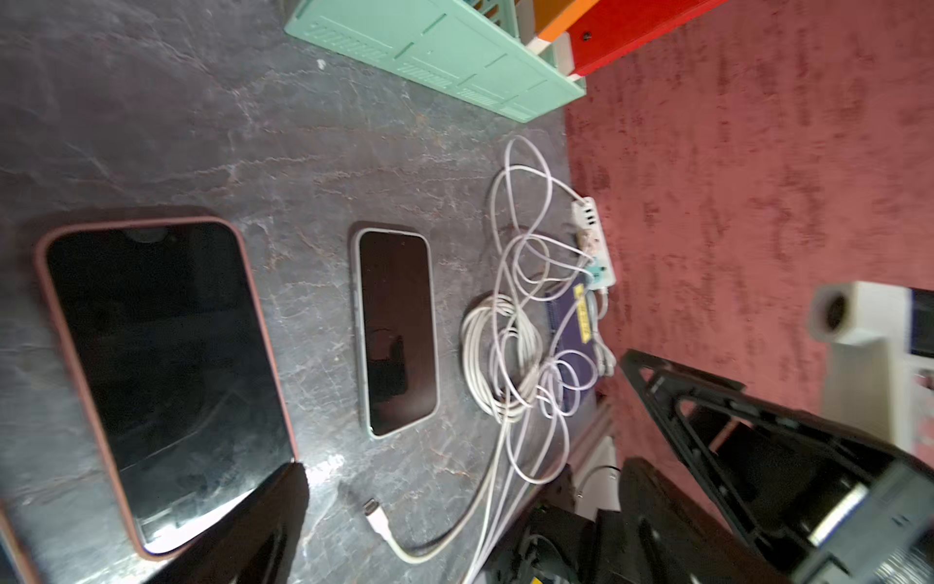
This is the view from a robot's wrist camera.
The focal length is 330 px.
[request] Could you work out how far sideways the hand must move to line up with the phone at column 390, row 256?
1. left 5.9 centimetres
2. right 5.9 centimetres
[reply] 1. left 5.9 centimetres
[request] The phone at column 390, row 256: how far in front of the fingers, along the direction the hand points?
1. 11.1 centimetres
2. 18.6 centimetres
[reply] 2. 18.6 centimetres
